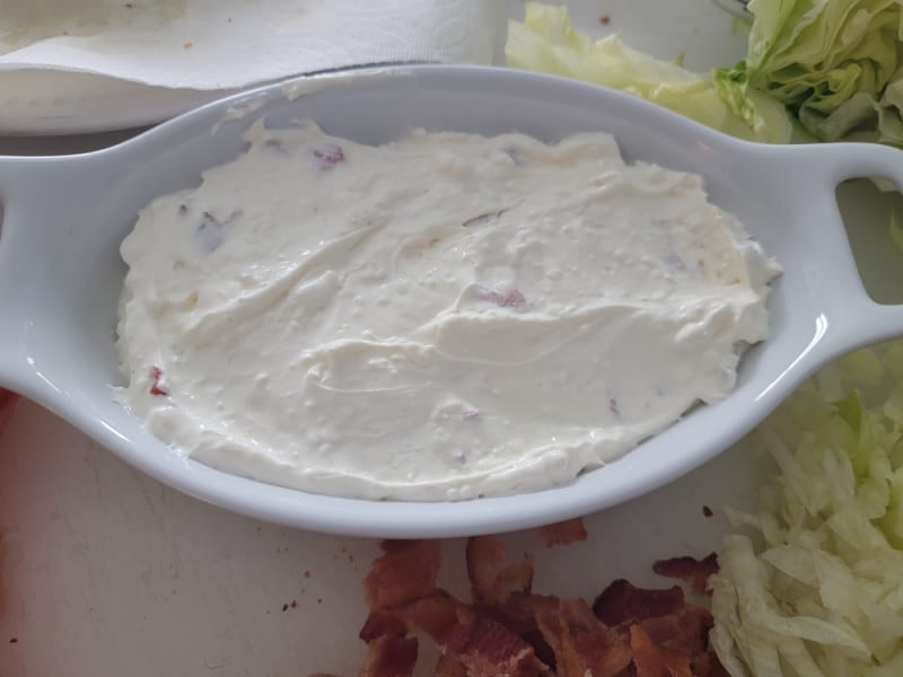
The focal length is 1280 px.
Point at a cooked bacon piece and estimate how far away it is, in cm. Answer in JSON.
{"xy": [636, 603], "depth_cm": 38.1}
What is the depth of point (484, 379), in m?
0.381
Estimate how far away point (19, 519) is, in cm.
39.6
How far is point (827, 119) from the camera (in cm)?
46.1
